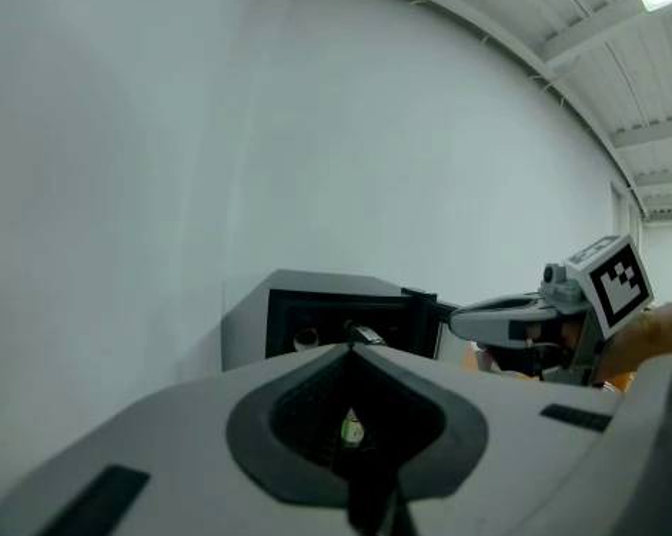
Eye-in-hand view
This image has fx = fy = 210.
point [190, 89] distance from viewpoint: 528 mm.
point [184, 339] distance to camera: 671 mm.
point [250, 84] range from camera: 630 mm.
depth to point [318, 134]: 745 mm.
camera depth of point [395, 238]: 865 mm.
